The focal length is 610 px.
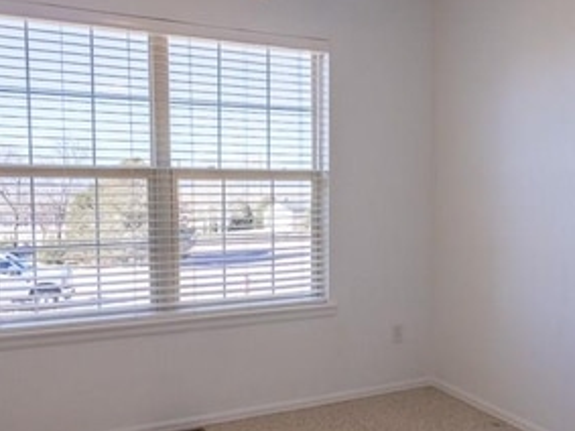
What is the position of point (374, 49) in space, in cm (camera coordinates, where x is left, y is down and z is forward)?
(-53, -98, 362)

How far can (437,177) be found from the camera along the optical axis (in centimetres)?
377

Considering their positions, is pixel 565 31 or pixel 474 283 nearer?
pixel 565 31

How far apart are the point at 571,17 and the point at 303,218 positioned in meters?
1.74

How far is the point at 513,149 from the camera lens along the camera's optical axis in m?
3.17

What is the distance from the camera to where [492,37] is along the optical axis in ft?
10.8

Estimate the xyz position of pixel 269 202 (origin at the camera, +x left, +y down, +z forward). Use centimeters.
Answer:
(9, -7, 348)

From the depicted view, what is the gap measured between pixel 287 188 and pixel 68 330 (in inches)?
53.6

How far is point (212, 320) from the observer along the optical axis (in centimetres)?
330

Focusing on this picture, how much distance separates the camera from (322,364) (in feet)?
11.7

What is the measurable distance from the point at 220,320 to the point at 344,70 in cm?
158

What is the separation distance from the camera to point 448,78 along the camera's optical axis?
3.65 meters

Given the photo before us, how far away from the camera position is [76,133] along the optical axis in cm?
306

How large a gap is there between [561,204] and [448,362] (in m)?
1.32

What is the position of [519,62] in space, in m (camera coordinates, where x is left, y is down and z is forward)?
(-1.21, -0.79, 3.11)

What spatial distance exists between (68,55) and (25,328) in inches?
51.3

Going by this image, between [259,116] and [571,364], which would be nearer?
[571,364]

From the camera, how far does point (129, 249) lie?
10.4 feet

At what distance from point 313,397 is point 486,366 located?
1.01 meters

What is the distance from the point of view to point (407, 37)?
370 centimetres

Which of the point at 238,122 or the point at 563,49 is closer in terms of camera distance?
the point at 563,49
